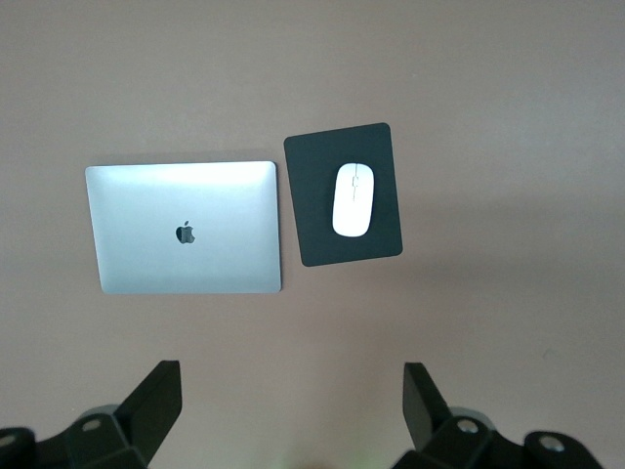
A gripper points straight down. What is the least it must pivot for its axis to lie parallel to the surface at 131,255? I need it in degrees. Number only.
88
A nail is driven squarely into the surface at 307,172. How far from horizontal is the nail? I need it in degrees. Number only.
90
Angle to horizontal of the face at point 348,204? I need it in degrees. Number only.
2
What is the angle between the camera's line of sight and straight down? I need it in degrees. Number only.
11
